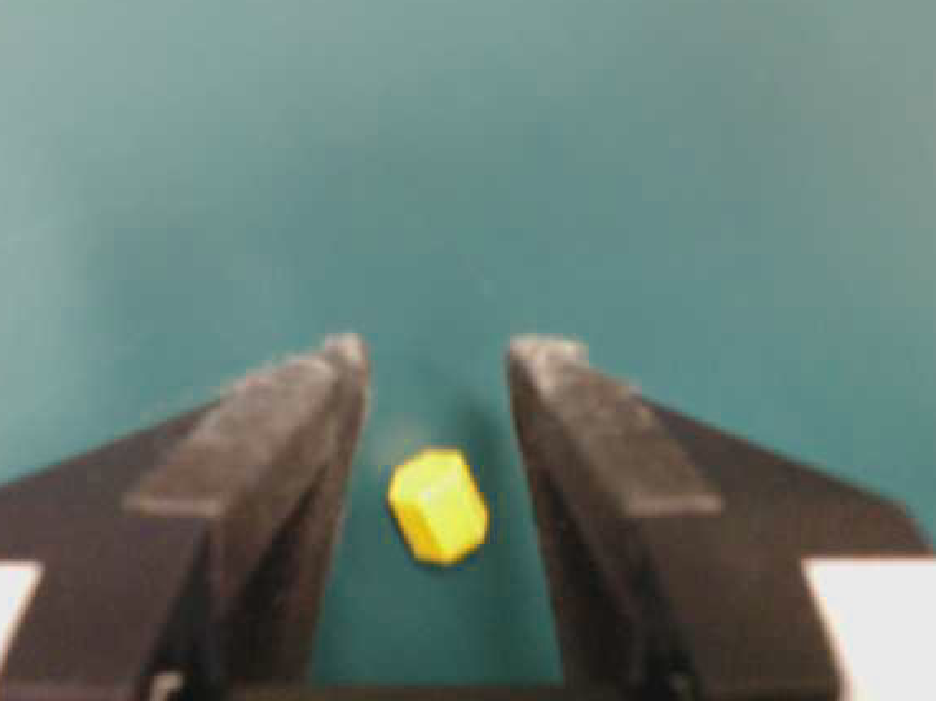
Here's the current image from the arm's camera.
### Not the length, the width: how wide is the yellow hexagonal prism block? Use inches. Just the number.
0.6

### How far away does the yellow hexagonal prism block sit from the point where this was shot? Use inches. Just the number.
7.2

